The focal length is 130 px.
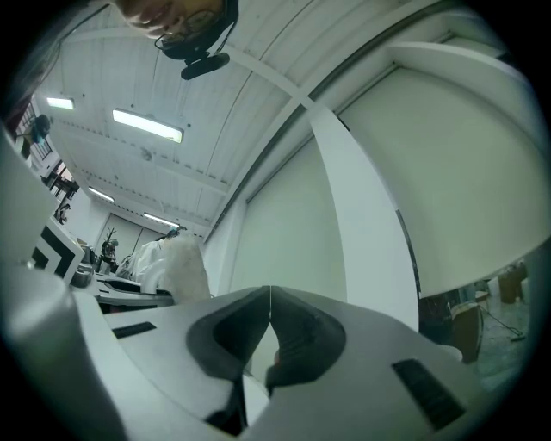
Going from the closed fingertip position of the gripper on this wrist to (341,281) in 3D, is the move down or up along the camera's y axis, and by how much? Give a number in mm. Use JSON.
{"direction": "down", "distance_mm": 238}

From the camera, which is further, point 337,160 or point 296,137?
point 296,137

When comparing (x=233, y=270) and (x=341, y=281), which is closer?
(x=341, y=281)

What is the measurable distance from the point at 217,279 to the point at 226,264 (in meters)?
0.26

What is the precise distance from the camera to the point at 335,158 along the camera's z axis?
603mm

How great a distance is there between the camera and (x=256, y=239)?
4.769 feet

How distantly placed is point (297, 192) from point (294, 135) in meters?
0.66

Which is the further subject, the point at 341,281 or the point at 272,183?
the point at 272,183

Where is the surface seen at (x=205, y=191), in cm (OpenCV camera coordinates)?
(-143.9, -61.0, 257.0)

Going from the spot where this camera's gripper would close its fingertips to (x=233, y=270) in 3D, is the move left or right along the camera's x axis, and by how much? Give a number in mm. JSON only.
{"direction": "left", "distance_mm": 524}

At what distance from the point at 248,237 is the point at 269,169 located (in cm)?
93.6

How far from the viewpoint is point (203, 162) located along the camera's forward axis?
192.4cm

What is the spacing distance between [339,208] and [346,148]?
329 mm

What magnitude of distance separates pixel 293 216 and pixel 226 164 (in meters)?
1.56

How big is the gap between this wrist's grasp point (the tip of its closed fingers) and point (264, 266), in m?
1.07

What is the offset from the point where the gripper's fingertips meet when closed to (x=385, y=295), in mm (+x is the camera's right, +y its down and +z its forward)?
(314, 154, 153)

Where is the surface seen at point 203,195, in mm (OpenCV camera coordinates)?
(-1530, -556, 2662)

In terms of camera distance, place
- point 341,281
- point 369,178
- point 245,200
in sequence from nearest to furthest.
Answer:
point 369,178 < point 341,281 < point 245,200

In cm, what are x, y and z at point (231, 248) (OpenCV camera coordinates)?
(-59.3, 40.2, 178.6)

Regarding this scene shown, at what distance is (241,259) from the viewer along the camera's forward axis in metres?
1.59

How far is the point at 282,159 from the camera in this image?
1504 mm

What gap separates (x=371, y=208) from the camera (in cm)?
38.3

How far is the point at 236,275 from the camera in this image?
155.6 cm

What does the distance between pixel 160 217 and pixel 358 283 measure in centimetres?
471.9

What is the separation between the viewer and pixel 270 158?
59.55 inches

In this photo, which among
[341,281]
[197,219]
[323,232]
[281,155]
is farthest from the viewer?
[197,219]

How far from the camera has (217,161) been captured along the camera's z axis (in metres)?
1.91
